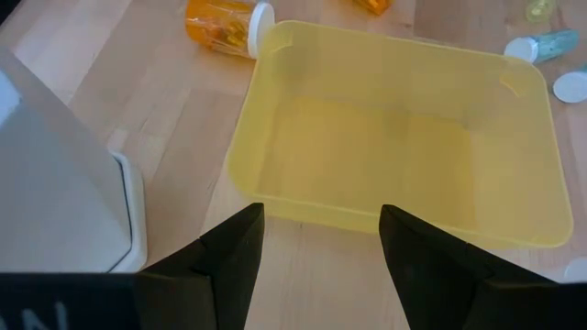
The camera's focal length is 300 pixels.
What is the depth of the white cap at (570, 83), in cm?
25.2
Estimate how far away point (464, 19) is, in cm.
30.6
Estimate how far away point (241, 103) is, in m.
0.255
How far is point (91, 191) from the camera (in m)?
0.129
